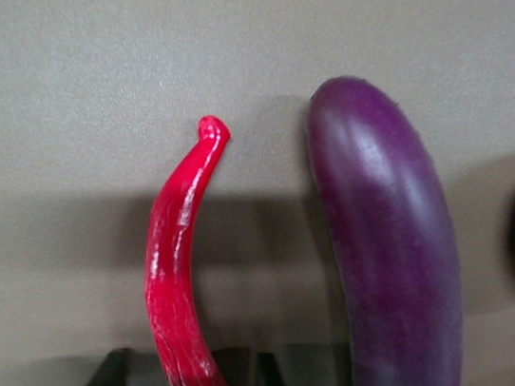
<question>If the picture stays fixed, which way must the frame move to put the purple eggplant in the centre, left or right? Return JSON.</question>
<answer>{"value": "right"}</answer>
<question>Should a stitched panorama frame go on the right or left edge to reveal more space on the purple eggplant's side of the gripper? Return JSON.</question>
<answer>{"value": "right"}</answer>
